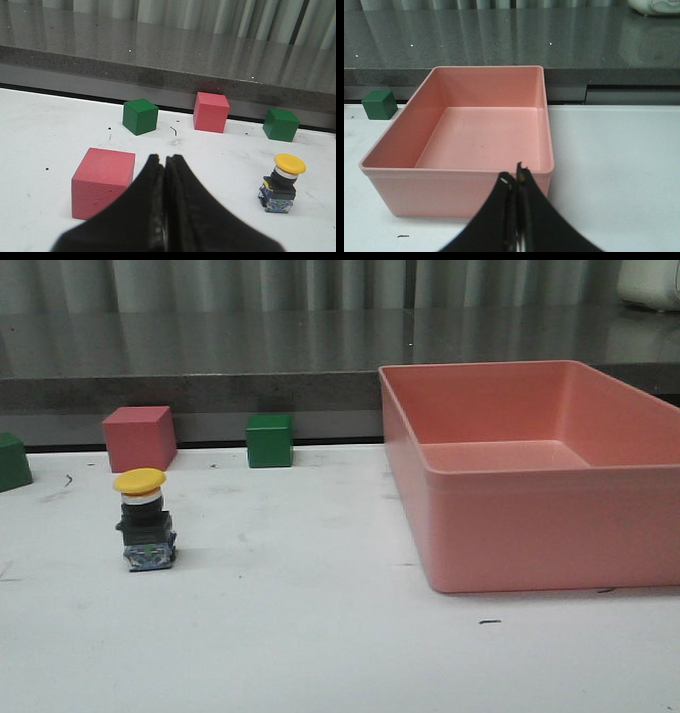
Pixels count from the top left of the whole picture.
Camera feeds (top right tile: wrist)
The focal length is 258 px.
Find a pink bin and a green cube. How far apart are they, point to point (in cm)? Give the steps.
Pink bin: pixel (457, 197), depth ≈ 34.0 cm
Green cube: pixel (380, 104), depth ≈ 56.6 cm
Difference across the image ≈ 25.2 cm
Depth difference = 56.6 - 34.0 = 22.6 cm
Total distance = √(difference across the image² + depth difference²) = √(25.2² + 22.6²) = 33.8 cm
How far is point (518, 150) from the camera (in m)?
0.485
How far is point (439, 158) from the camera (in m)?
0.470
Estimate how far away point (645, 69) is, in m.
0.553
